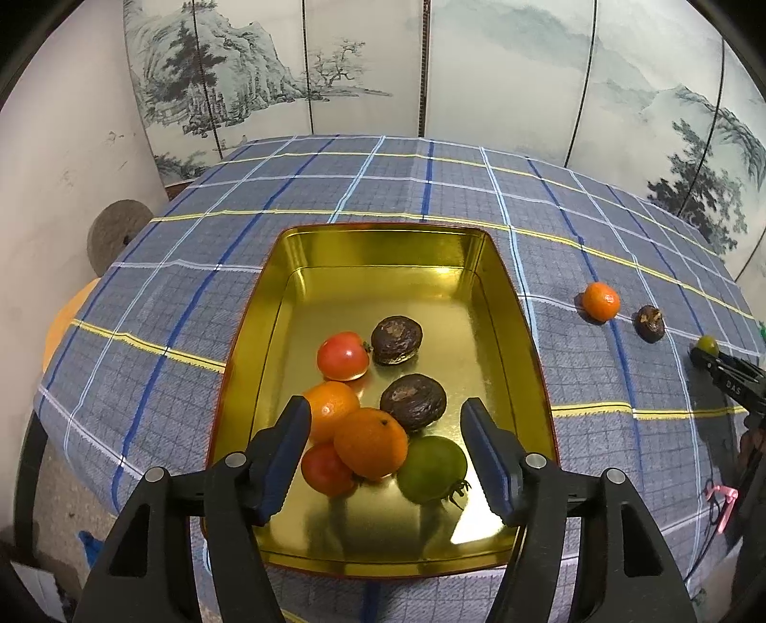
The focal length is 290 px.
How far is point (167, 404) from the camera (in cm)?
18.1
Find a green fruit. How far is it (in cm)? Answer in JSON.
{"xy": [434, 470], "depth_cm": 13.3}
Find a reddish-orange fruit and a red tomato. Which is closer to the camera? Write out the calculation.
Reddish-orange fruit: at (599, 299), depth ≈ 21.3 cm
Red tomato: at (341, 358), depth ≈ 18.1 cm
Comparison: 18.1 < 21.3
Closer: red tomato
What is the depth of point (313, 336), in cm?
22.1
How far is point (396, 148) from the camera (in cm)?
48.0
